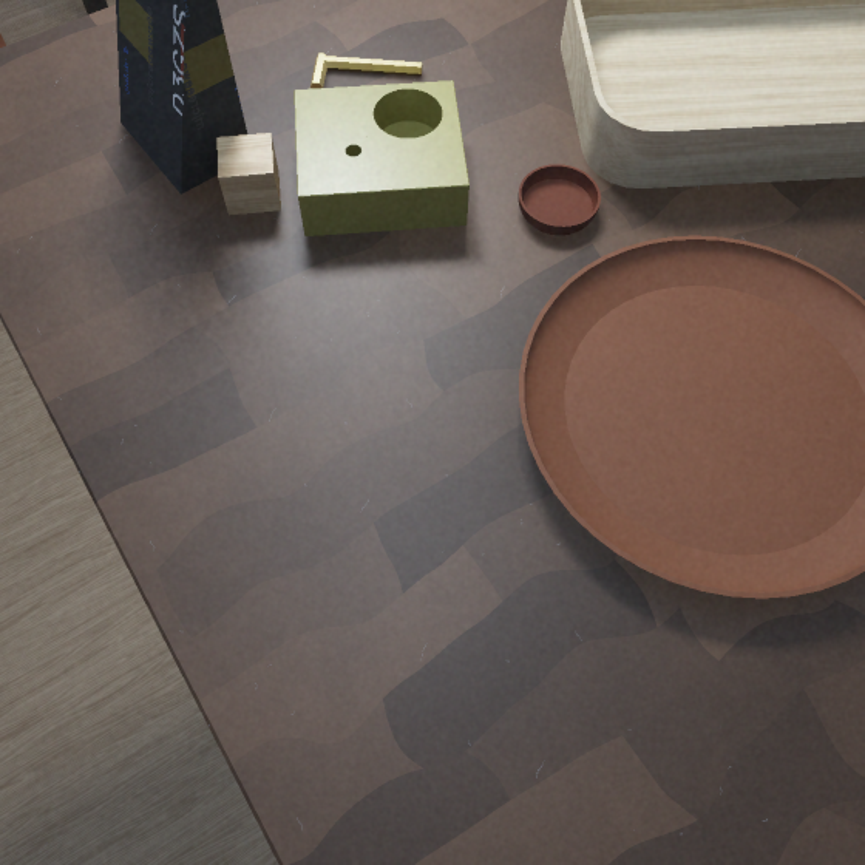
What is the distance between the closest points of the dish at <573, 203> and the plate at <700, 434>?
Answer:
3 centimetres.
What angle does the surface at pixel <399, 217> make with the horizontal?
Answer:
90 degrees.
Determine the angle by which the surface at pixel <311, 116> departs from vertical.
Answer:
90 degrees.
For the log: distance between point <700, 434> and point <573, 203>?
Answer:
19 centimetres.
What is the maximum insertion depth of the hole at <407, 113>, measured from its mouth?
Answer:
3 centimetres.
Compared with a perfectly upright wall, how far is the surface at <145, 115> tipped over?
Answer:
16 degrees.
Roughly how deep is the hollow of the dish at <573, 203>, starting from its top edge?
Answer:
1 centimetre.
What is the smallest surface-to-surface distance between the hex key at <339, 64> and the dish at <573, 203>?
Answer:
13 centimetres.
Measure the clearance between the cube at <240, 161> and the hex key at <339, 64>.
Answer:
8 centimetres.
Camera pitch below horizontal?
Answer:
62 degrees.
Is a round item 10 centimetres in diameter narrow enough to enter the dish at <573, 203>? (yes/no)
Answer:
No.
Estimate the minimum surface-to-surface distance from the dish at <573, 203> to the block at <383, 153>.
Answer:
4 centimetres.
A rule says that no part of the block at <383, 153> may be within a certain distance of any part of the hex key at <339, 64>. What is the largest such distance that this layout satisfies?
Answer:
4 centimetres.
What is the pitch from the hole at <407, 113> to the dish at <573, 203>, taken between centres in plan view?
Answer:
11 centimetres.
